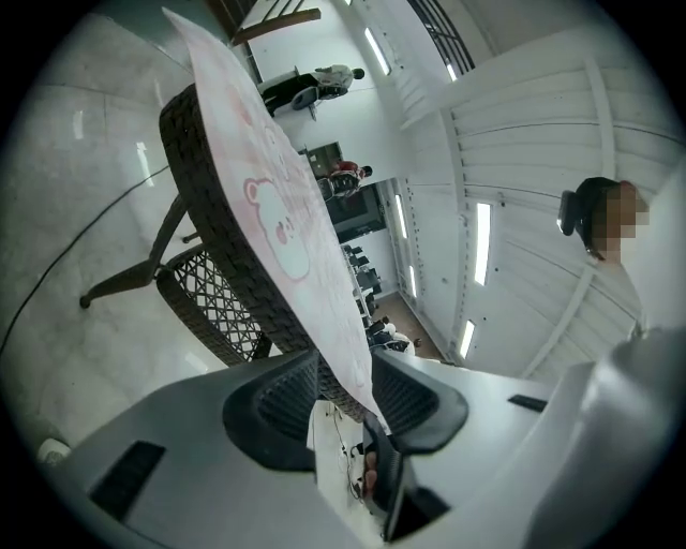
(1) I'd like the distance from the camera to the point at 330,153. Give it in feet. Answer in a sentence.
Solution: Seen from the camera, the point at 330,153 lies at a depth of 8.6 feet.
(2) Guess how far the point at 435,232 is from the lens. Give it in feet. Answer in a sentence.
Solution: The point at 435,232 has a depth from the camera of 11.2 feet.
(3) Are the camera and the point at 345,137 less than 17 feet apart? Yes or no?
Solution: Yes.
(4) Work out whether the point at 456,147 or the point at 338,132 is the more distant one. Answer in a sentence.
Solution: Between the point at 456,147 and the point at 338,132, the object deeper in the scene is the point at 338,132.
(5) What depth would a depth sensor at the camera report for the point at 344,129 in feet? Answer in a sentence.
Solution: In camera coordinates, the point at 344,129 has a depth of 7.9 feet.
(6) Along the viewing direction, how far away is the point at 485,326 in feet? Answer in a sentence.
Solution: The camera sees the point at 485,326 at a depth of 8.5 feet.
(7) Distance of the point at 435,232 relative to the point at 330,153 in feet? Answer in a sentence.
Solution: The Euclidean distance from the point at 330,153 to the point at 435,232 measures 9.2 feet.
